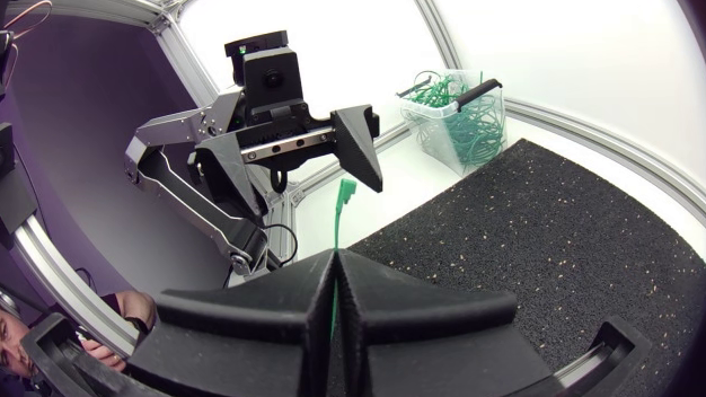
Operator: How far away from the viewer does point 214,109 sit? Report lengths in inches. Digits only.
Robot: 10.1
Operator: Point 473,219 is how far from the camera? Report lengths in inches. Digits only.
Robot: 15.9
Operator: Point 477,284 — depth? Report lengths in inches. Digits only.
Robot: 12.3
